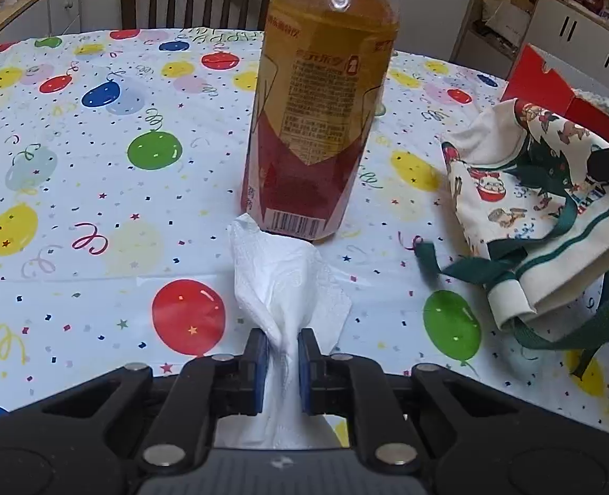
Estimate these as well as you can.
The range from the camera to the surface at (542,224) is 21.1 centimetres.
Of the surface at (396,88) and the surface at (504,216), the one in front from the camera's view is the surface at (504,216).
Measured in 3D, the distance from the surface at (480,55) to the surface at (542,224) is 302.1 centimetres.
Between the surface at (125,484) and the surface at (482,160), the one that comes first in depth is the surface at (125,484).
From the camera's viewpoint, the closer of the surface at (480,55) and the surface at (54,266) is the surface at (54,266).
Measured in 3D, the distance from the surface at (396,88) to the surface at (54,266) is 41.5 centimetres.
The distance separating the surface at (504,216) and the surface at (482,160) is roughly 7.5 centimetres.
